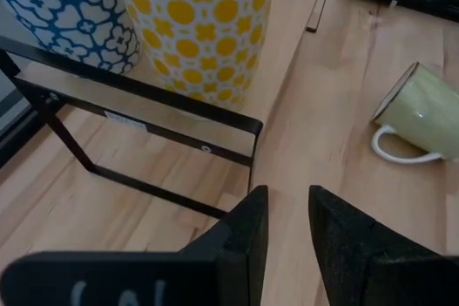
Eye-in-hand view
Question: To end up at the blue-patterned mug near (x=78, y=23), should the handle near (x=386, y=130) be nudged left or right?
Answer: left

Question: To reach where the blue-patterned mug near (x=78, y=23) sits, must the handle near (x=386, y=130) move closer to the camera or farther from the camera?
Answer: closer

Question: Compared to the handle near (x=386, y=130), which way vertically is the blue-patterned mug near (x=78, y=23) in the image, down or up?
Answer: up

